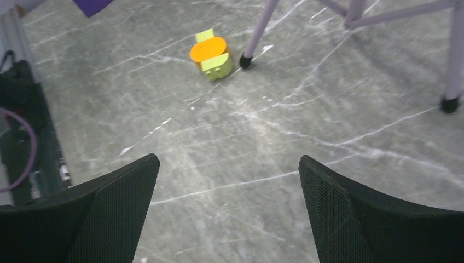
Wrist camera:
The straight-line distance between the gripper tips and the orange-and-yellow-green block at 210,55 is 0.281 m.
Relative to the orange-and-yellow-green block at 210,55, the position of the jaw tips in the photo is lower.
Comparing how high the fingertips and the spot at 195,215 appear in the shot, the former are higher.
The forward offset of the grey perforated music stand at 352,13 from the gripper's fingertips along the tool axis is 0.253 m.
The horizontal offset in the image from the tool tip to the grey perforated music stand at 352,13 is 0.166 m to the right.
